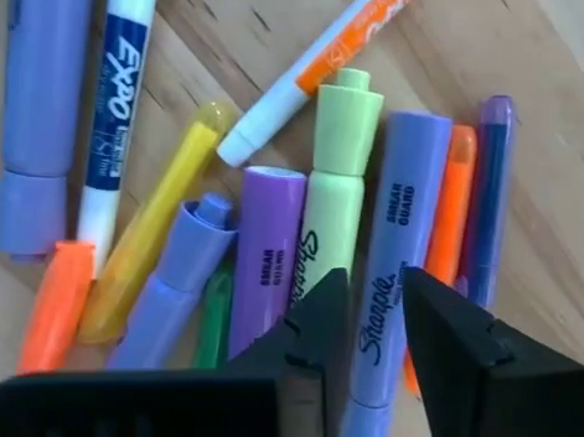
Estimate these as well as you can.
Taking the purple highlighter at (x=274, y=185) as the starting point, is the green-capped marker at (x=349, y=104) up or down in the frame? up
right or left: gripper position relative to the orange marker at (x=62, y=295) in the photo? right
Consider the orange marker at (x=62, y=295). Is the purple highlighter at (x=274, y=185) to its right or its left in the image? right
